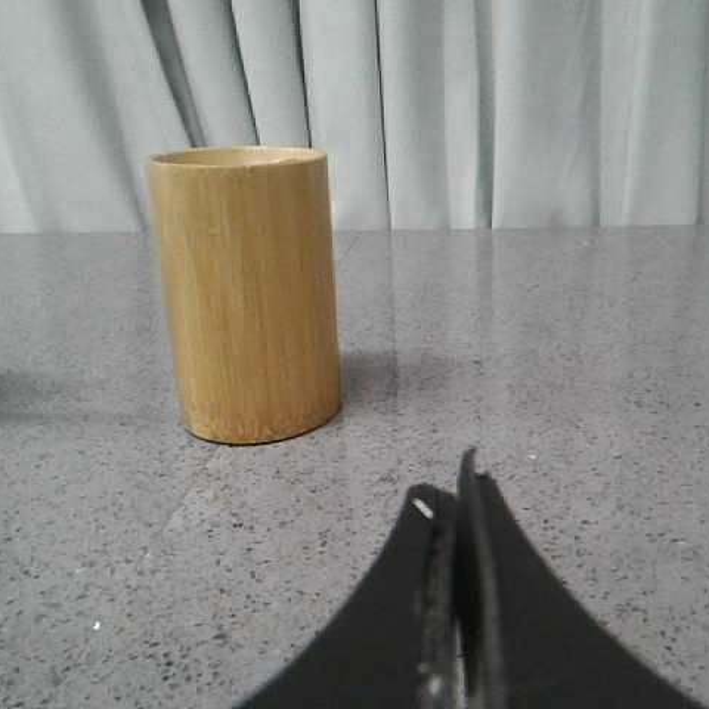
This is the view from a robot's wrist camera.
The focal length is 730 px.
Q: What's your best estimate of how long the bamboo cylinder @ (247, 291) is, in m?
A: 0.150
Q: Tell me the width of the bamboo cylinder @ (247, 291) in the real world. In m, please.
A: 0.078
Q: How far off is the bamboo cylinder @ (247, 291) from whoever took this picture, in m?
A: 0.321
